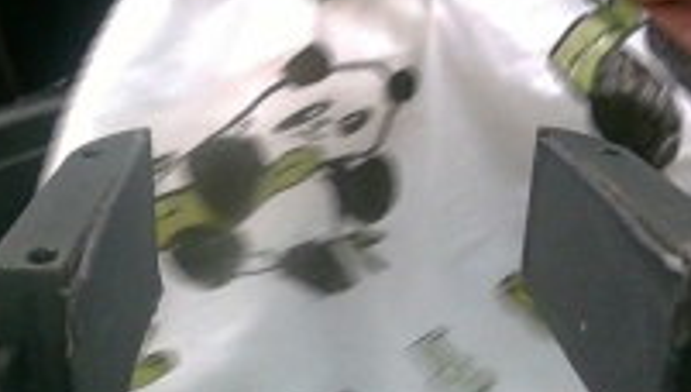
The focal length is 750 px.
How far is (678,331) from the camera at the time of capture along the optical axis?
8.2cm

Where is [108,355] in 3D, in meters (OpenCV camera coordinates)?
(-0.028, 0.018, 0.085)

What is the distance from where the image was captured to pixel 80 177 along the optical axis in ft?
0.298

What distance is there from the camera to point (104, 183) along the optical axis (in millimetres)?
89

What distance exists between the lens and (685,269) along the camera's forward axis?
0.079m

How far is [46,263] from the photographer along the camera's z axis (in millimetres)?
73

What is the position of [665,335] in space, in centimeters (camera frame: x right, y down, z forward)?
(3.3, 1.4, 8.3)

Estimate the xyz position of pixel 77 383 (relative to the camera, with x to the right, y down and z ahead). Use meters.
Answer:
(-0.027, 0.019, 0.075)

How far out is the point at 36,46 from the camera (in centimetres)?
166.3

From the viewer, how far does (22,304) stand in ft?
0.234

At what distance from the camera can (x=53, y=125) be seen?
236mm

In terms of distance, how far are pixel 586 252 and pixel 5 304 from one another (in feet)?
0.229

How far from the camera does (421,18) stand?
17.0cm
